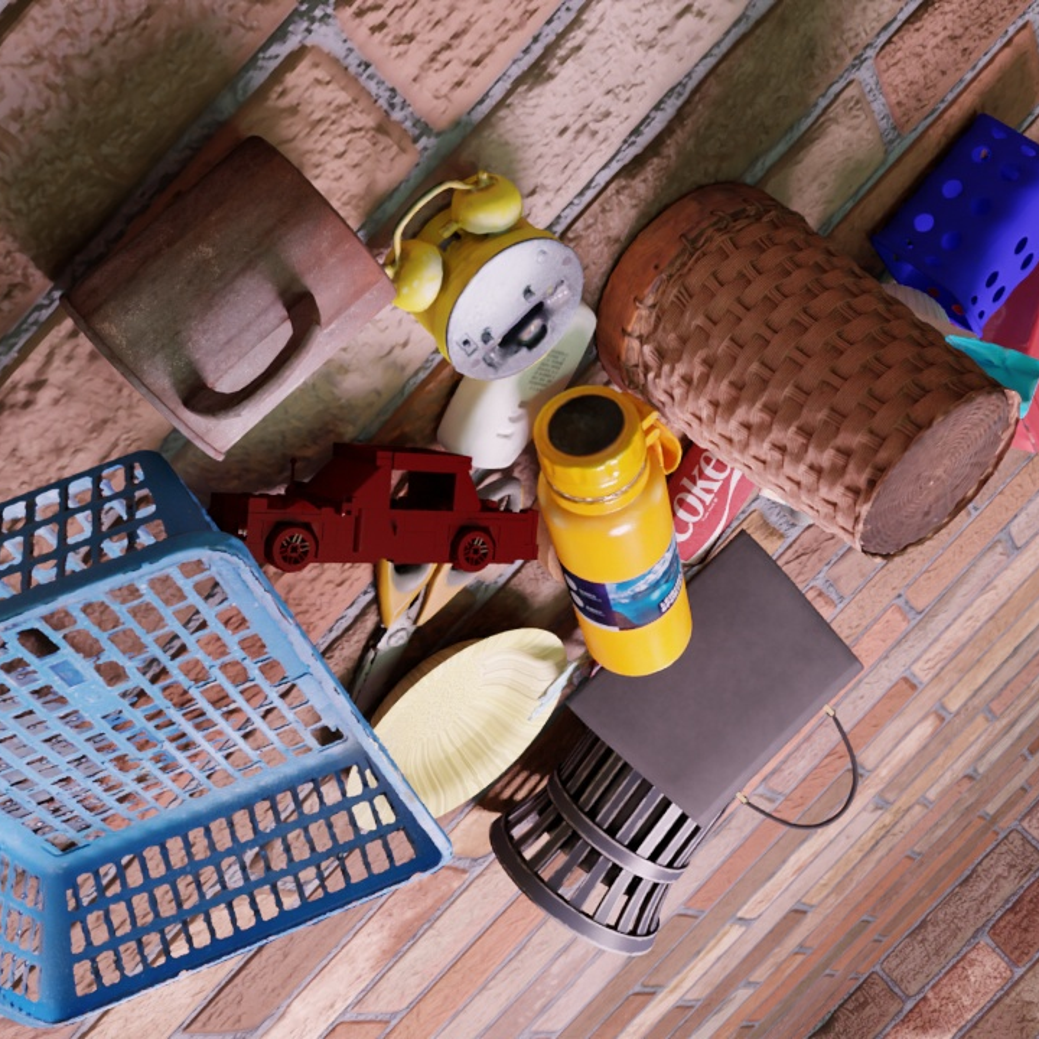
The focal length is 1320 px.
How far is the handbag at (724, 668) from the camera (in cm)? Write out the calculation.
Opposite edges: (804, 595), (633, 768)
Actual size across the view ≈ 17.5 cm
Size in pixels = √((804 − 633)² + (768 − 595)²) = 243 px
Depth = focal length × actual size / size in pixels = 1320 × 17.5 / 243 = 95.1 cm
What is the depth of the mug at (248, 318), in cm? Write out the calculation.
Opposite edges: (133, 386), (331, 203)
Actual size across the view ≈ 10.9 cm
Size in pixels = √((331 − 133)² + (386 − 203)²) = 270 px
Depth = focal length × actual size / size in pixels = 1320 × 10.9 / 270 = 53.3 cm
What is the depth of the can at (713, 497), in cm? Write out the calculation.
Opposite edges: (743, 474), (679, 555)
Actual size across the view ≈ 7.4 cm
Size in pixels = √((743 − 679)² + (555 − 474)²) = 103 px
Depth = focal length × actual size / size in pixels = 1320 × 7.4 / 103 = 94.8 cm
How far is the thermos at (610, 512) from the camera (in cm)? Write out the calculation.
Opposite edges: (603, 386), (621, 674)
Actual size across the view ≈ 18.0 cm
Size in pixels = √((621 − 603)² + (674 − 386)²) = 289 px
Depth = focal length × actual size / size in pixels = 1320 × 18.0 / 289 = 82.2 cm
